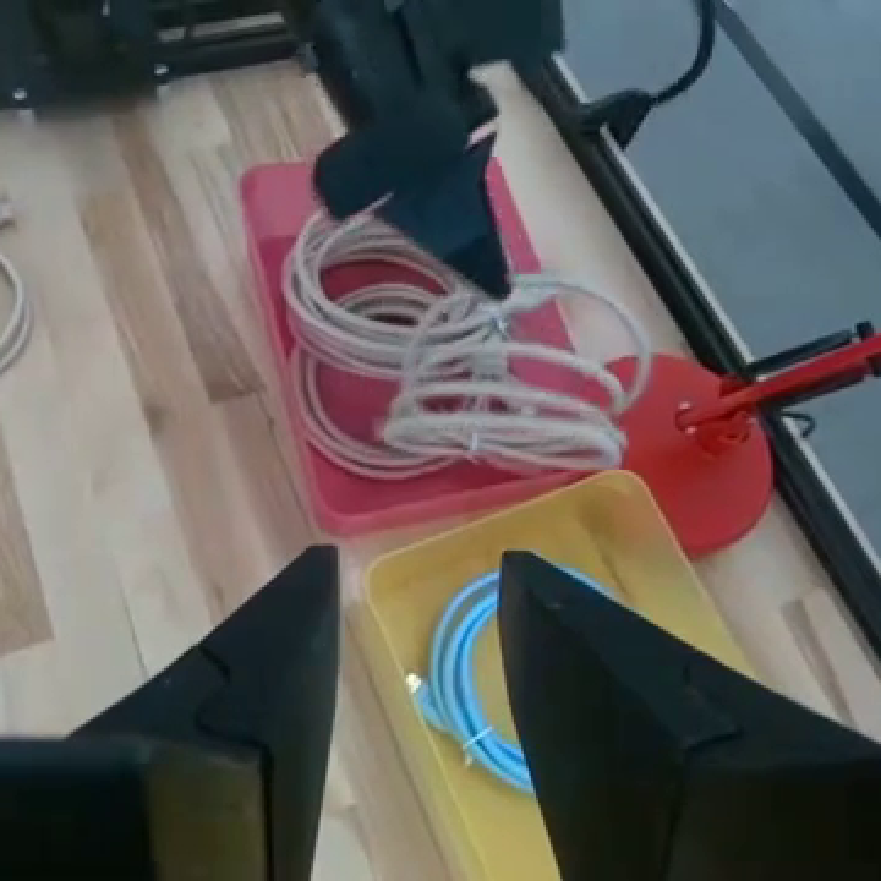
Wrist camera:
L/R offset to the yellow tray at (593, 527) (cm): right 15.2
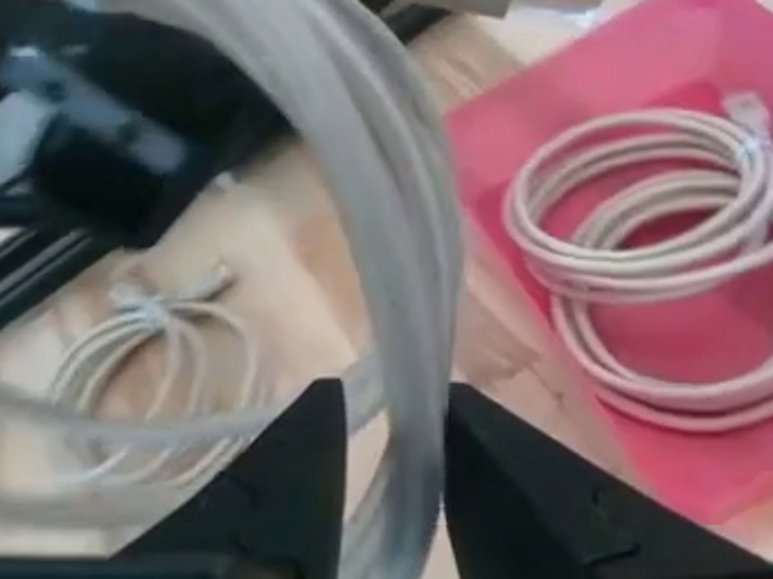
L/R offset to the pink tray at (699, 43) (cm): right 20.8
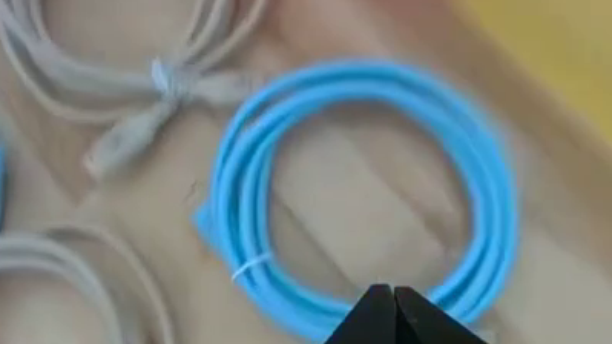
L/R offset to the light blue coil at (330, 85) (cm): left 1.8
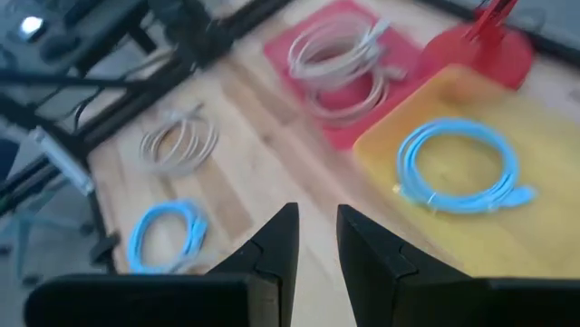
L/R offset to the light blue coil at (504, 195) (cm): right 24.1
